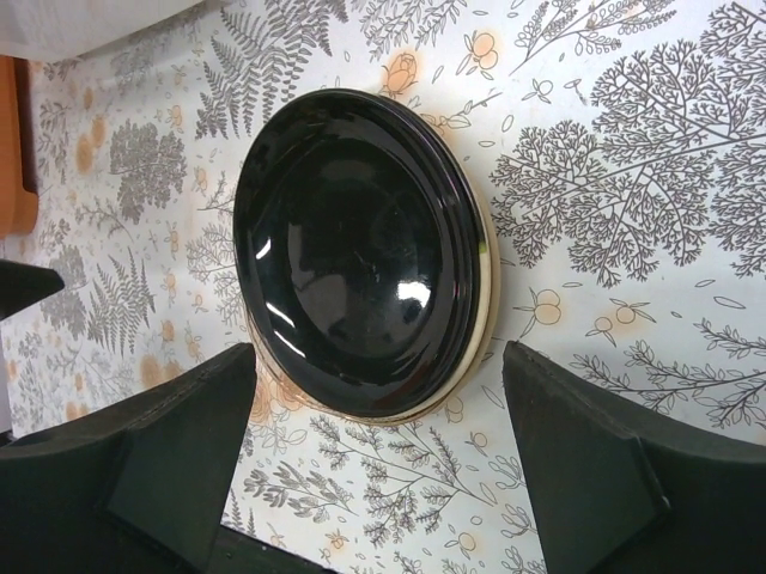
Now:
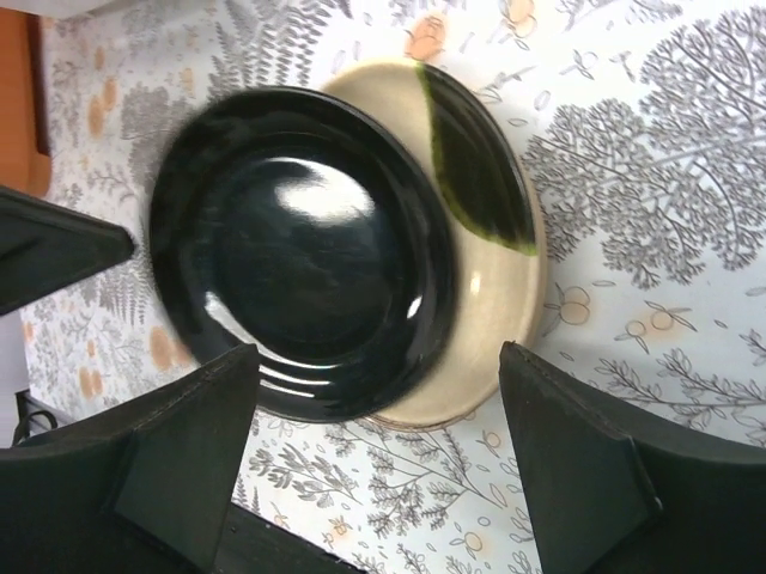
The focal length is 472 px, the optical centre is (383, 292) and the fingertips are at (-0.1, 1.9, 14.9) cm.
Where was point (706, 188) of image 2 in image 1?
[654, 194]
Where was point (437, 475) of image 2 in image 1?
[429, 479]
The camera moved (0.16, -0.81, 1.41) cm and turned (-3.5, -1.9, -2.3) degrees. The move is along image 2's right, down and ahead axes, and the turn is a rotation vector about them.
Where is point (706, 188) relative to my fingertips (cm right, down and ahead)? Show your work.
Match in image 1: (654, 194)
Lens distortion: small
Without the rotation = (654, 194) rotated by (3.5, 1.9, 2.3) degrees = (684, 173)
Disparity in x = 684 - 706 = -22 px
Pixels from centre = 684 - 383 = 301 px
Depth = (focal length * move right - pixels from centre * move ahead) / disparity = (472 * 0.16 - 301 * 1.41) / (-22) = (75.52 - 424.41) / (-22) = -348.89 / (-22) = 15.9 cm
Right of the camera ≈ 11.1 cm
Down from the camera ≈ -3.5 cm
Offset = (right, down, depth) - fingertips = (11.1, -3.5, 15.9) - (-0.1, 1.9, 14.9) = (11.2, -5.4, 1.0) cm
Would the fingertips close on that exact spot? no
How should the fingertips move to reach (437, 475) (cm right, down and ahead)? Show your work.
Match in image 1: (429, 479)
Lens distortion: small
Without the rotation = (429, 479) rotated by (3.5, 1.9, 2.3) degrees = (437, 449)
Disparity in y = 449 - 475 = -26 px
Pixels from centre = 449 - 292 = 157 px
Depth = (focal length * move down - pixels from centre * move ahead) / disparity = (472 * (-0.81) - 157 * 1.41) / (-26) = (-382.32 - 221.37) / (-26) = -603.69 / (-26) = 23.2 cm
Right of the camera = (x - centre x) * depth / focal length = (437 - 383) * 23.2 / 472 = 2.7 cm
Down from the camera = (y - centre y) * depth / focal length = (475 - 292) * 23.2 / 472 = 9.0 cm
Offset = (right, down, depth) - fingertips = (2.7, 9.0, 23.2) - (-0.1, 1.9, 14.9) = (2.8, 7.1, 8.3) cm
Would the fingertips close on that exact spot? no
